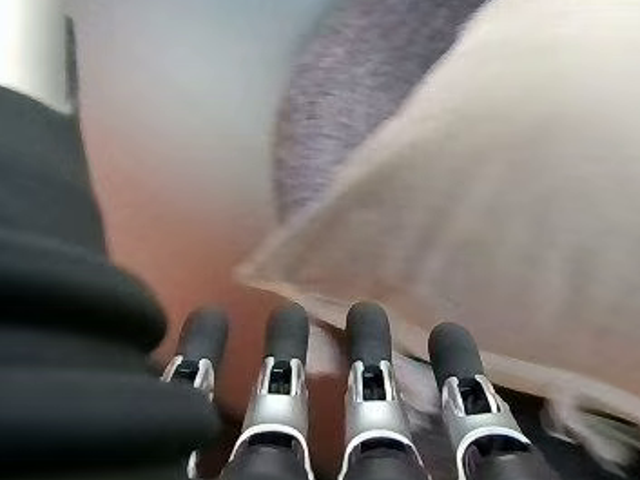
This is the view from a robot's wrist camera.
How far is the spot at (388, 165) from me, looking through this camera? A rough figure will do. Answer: 31 cm
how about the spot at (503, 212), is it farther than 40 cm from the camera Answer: No
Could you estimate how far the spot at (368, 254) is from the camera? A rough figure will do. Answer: 33 cm
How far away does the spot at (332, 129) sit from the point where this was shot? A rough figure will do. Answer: 58 cm
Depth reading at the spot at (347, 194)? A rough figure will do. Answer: 33 cm
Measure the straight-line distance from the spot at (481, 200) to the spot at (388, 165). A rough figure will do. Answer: 5 cm
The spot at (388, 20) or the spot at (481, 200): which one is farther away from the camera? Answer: The spot at (388, 20)
